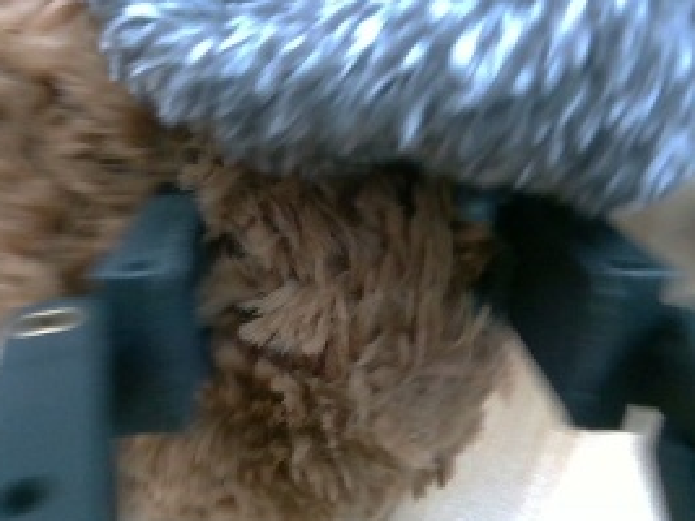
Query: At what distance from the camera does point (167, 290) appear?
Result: The camera is 3 in from point (167, 290).
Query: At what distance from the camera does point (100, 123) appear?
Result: The camera is 4 in from point (100, 123).
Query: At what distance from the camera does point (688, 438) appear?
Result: The camera is 3 in from point (688, 438).
